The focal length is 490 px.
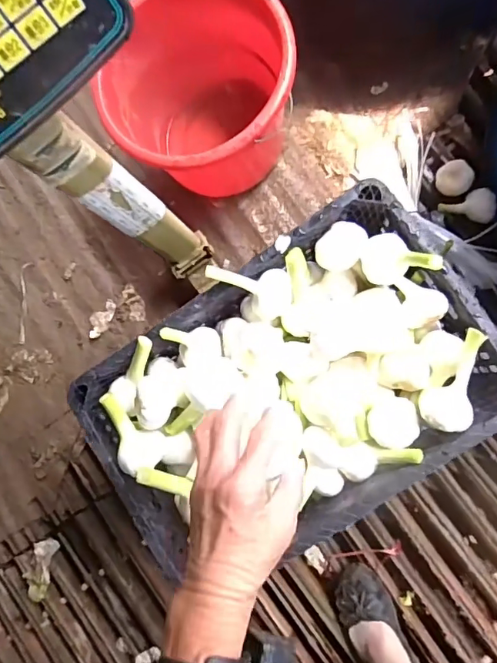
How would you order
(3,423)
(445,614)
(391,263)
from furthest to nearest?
1. (3,423)
2. (445,614)
3. (391,263)

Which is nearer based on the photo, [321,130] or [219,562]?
[219,562]

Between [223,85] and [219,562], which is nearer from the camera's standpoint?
[219,562]

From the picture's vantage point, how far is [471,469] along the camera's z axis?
83.2 centimetres

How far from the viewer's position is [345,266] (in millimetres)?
576

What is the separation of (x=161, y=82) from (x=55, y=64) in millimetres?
573

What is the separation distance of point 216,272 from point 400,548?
0.596 meters

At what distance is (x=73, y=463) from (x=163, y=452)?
17.36 inches

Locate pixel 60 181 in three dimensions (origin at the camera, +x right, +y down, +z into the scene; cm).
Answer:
(-17.8, -14.2, 46.8)

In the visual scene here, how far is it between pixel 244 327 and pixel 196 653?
1.182 feet

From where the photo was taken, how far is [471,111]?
88.7 centimetres

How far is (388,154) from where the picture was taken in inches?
34.42

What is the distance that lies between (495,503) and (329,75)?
82.4cm

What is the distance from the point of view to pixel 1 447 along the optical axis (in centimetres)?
95.3

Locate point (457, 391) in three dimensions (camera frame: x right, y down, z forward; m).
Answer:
(0.223, 0.064, 0.522)

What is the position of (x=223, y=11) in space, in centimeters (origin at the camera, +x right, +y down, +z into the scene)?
(-3.6, -46.6, 72.2)

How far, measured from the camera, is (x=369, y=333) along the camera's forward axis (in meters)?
0.577

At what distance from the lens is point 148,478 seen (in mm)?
531

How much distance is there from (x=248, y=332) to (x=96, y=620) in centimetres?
70.6

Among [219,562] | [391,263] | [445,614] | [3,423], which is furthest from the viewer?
[3,423]

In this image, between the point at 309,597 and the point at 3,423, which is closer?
the point at 309,597

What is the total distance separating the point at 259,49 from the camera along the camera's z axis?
0.762 m

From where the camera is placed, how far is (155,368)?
62.7 centimetres
